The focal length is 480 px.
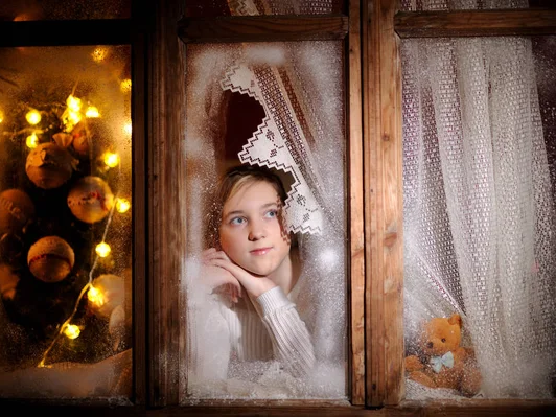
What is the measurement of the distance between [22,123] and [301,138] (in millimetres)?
1527

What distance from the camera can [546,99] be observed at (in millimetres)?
2541

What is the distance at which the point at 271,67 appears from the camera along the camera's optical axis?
2.58 metres

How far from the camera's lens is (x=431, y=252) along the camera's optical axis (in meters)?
2.54

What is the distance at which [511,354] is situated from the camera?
2.51m

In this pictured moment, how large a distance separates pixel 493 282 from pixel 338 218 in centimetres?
87

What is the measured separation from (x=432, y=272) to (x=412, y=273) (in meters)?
0.10

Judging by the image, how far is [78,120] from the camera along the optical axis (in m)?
2.62

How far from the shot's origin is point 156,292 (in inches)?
99.4

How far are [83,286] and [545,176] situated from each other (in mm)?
2517

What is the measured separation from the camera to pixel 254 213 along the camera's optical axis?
2587 mm

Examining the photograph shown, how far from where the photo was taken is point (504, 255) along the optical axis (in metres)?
2.53

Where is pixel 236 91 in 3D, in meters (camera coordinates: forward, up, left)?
(2.59, 0.63, 0.22)

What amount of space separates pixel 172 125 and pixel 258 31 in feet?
2.21

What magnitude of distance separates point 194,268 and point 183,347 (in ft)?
1.37

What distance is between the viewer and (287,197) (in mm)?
2573

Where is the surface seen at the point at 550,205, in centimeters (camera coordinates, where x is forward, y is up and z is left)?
(253, 2, -142)

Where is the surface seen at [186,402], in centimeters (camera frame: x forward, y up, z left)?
(252, -102, 48)
